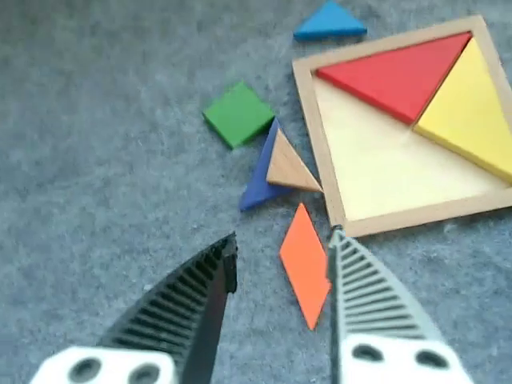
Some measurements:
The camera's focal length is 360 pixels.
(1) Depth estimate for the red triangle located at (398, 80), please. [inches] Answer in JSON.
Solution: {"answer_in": 8.7}
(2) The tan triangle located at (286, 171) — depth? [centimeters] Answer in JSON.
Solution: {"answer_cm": 21.3}
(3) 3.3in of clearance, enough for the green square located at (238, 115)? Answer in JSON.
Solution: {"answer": true}
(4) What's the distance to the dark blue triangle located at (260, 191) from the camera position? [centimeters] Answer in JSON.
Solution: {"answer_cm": 22.2}
